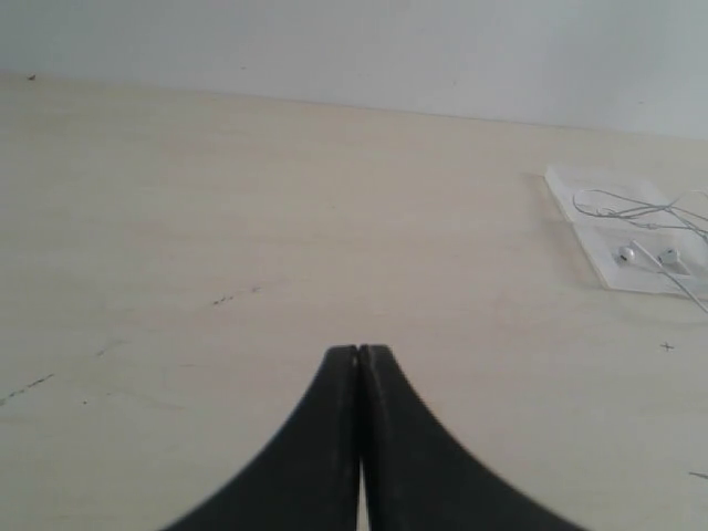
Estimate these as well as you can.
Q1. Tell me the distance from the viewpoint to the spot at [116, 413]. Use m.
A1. 0.295 meters

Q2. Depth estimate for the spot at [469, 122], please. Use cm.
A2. 68.1 centimeters

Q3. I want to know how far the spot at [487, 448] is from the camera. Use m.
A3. 0.307 meters

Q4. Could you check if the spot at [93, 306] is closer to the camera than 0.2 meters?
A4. No

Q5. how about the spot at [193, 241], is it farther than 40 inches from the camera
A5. No

